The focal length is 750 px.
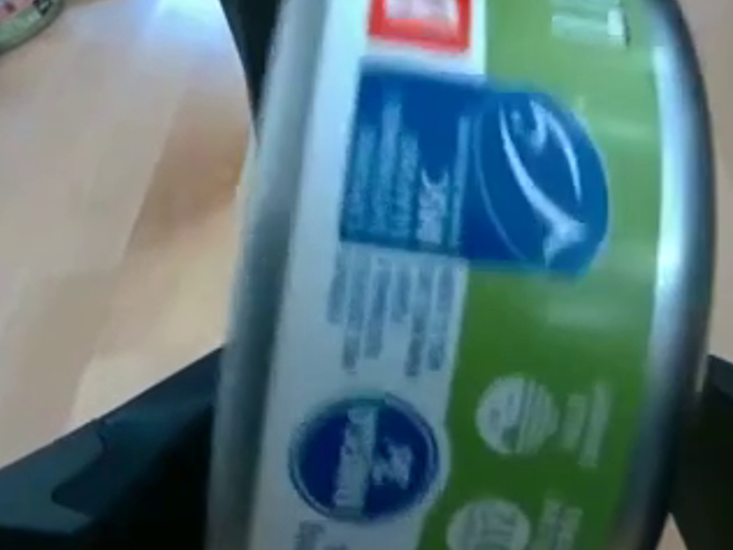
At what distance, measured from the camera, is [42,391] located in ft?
0.90

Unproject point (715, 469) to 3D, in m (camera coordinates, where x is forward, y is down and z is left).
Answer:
(0.087, 0.023, -0.041)

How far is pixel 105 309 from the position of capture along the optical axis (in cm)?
29.3

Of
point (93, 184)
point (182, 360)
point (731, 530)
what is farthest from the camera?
point (93, 184)

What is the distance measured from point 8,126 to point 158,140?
118 millimetres

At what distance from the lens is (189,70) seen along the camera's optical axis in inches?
15.52

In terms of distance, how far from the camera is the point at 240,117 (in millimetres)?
350

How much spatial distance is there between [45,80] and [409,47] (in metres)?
0.44

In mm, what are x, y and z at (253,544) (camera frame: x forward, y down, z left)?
(63, 22, 9)

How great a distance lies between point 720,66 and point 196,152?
222mm

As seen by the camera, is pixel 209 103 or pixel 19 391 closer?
pixel 19 391

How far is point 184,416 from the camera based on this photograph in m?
0.08

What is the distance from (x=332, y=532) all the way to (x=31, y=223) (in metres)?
0.33

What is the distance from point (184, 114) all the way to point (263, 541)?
0.33 metres

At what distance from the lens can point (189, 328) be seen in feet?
0.89

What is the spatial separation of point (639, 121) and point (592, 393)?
0.075ft

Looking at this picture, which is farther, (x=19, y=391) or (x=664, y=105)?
(x=19, y=391)

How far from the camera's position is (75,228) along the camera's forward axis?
0.34 metres

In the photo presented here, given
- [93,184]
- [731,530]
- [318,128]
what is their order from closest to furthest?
[318,128] → [731,530] → [93,184]

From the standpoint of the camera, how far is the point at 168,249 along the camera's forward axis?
0.30 metres

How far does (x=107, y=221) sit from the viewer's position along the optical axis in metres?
0.33

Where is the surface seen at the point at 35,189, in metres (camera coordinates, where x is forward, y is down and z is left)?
(0.368, -0.042, 0.161)

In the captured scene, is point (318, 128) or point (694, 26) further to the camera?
point (694, 26)
